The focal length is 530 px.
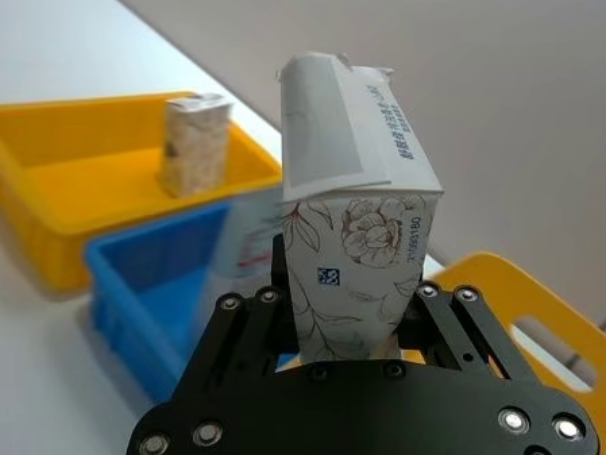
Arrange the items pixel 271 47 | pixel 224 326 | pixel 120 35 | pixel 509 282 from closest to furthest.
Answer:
pixel 224 326
pixel 509 282
pixel 271 47
pixel 120 35

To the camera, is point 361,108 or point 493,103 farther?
point 493,103

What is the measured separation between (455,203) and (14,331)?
0.467 meters

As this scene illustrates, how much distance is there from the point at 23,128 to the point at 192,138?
15.6 centimetres

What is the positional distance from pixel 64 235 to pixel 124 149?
204mm

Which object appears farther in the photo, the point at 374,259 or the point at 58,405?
the point at 58,405

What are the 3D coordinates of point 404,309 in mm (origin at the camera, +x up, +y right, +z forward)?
(-23, 28, 148)

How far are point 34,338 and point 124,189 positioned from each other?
18.6 cm

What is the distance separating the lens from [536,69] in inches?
20.46

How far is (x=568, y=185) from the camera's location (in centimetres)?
53.3

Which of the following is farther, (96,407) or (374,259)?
(96,407)

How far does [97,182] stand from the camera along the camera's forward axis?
54.5cm

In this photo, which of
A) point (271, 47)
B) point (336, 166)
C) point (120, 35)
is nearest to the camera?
point (336, 166)

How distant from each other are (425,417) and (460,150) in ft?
1.750

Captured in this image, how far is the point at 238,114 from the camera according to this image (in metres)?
0.775

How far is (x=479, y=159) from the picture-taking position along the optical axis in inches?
23.27

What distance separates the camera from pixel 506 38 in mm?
530

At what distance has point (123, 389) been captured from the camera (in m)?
0.399

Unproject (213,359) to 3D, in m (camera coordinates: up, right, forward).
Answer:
(-0.034, -0.023, 0.143)

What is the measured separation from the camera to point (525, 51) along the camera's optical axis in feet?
1.709

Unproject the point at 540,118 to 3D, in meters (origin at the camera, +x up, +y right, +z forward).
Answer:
(0.113, 0.247, 0.532)

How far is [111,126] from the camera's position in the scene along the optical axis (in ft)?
1.796

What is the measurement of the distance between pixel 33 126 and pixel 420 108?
16.35 inches
